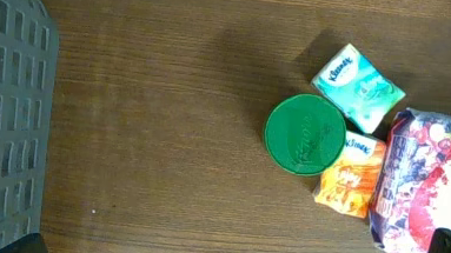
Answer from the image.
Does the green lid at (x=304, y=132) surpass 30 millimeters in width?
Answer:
yes
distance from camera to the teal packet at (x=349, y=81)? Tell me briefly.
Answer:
About 360 millimeters from the camera.
